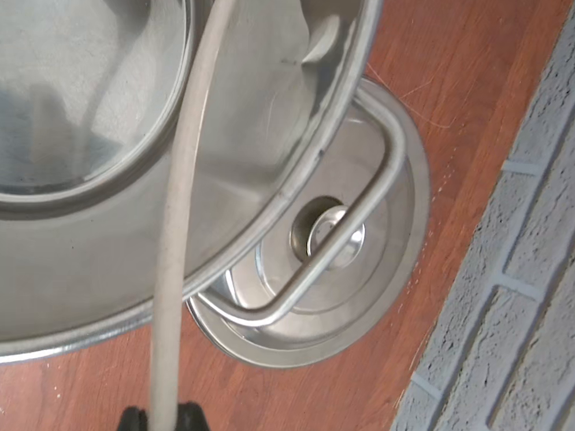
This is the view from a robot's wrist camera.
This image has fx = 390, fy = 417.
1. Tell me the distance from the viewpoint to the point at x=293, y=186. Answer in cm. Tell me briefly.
About 15.3 cm.
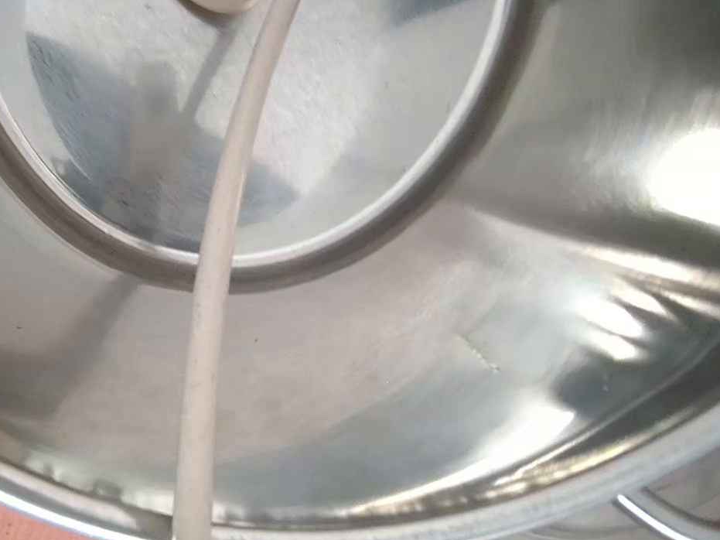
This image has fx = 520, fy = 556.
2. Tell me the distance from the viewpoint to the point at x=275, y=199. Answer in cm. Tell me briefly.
About 24.8 cm.
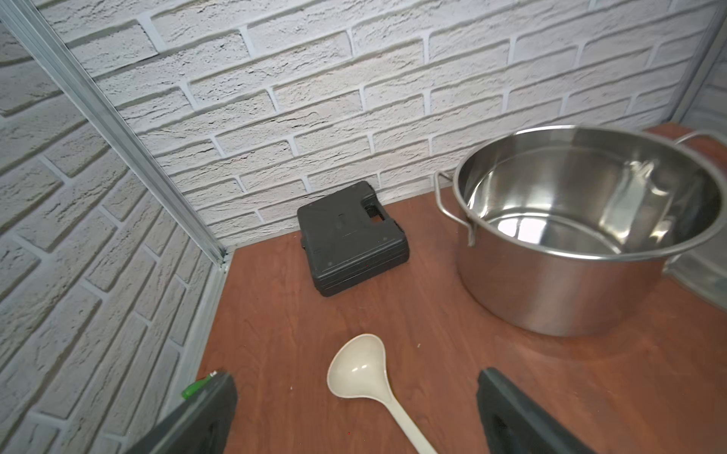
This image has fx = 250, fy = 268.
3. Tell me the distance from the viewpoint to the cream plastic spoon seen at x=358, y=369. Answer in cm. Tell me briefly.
About 37.4 cm.
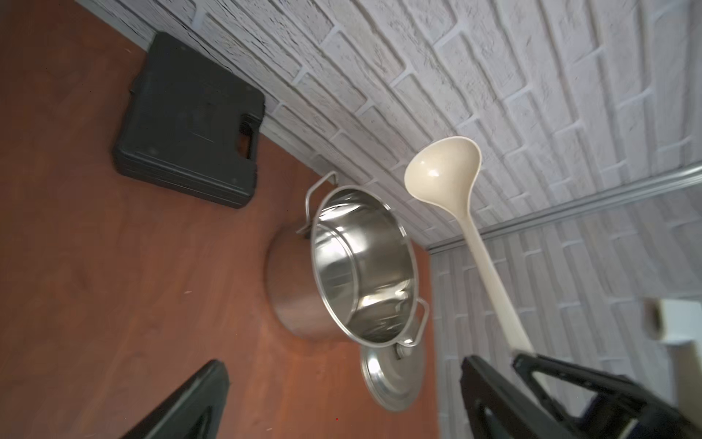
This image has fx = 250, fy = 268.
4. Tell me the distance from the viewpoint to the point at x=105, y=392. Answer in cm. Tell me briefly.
About 29.2 cm.
